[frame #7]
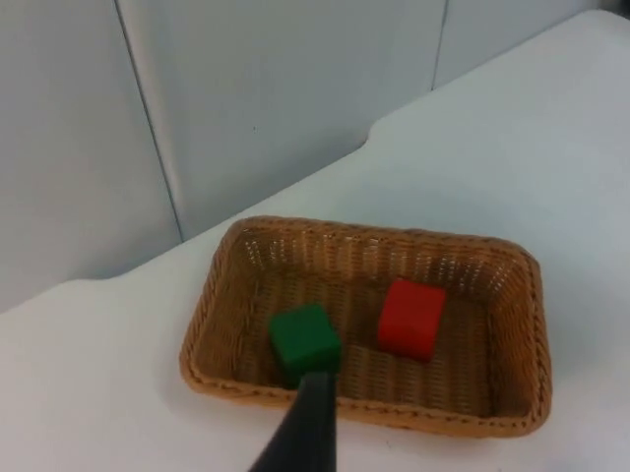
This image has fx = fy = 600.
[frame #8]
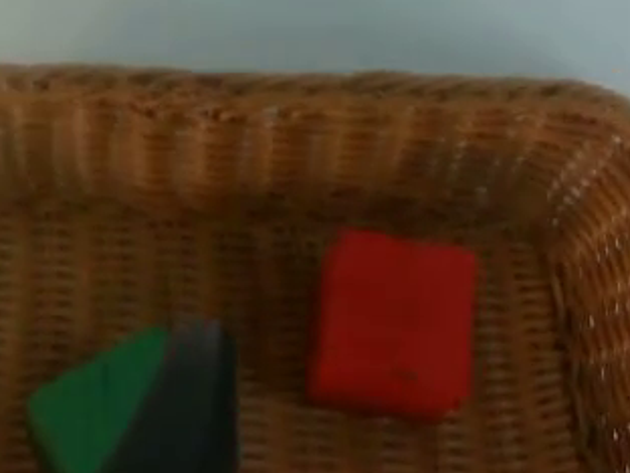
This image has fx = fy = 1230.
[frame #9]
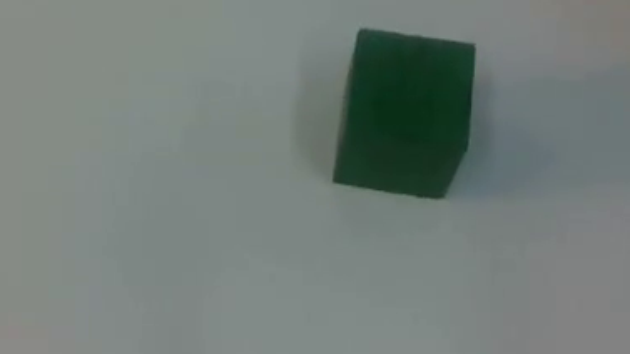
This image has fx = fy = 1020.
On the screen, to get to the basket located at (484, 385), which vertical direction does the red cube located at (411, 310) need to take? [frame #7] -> down
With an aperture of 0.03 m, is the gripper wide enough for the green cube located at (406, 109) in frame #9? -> no
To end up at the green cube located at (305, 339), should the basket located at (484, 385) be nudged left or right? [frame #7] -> left
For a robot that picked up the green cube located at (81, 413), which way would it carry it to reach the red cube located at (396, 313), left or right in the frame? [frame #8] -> right
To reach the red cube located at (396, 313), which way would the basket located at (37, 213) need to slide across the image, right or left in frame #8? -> right
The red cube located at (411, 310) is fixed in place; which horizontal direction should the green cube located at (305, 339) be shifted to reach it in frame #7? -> right
